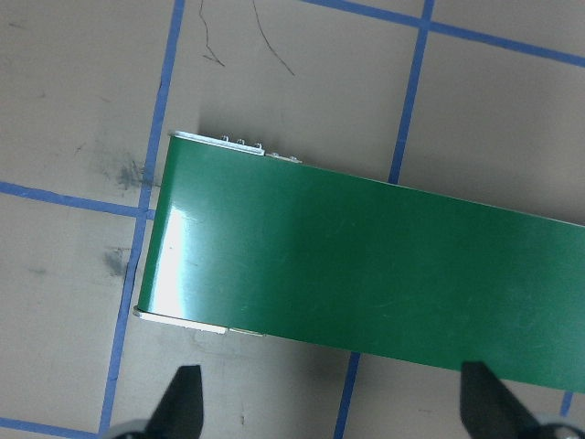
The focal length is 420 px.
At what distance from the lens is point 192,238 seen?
358 millimetres

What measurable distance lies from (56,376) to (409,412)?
36.9cm

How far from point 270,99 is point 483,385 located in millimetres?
350

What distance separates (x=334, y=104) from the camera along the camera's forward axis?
42.6cm

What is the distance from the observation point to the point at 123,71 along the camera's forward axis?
16.27 inches

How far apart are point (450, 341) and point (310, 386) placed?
0.154m

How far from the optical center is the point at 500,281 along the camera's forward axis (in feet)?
1.232

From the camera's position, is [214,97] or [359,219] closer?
[359,219]

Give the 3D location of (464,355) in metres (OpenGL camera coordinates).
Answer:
(0.149, -0.123, -0.376)

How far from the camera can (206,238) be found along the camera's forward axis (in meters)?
0.359

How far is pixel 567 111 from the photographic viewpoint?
0.440 m

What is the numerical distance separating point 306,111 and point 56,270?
29.7cm

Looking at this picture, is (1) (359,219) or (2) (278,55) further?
(2) (278,55)

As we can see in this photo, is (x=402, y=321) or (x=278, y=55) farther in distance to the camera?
(x=278, y=55)

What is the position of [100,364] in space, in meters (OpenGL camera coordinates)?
(-0.201, -0.150, -0.429)

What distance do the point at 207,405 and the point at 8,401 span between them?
7.91 inches

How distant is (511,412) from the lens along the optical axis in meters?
0.111

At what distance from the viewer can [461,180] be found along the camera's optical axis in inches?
17.26

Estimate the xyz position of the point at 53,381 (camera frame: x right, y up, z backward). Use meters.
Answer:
(-0.248, -0.168, -0.428)

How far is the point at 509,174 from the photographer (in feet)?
1.446

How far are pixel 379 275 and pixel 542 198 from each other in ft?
0.699
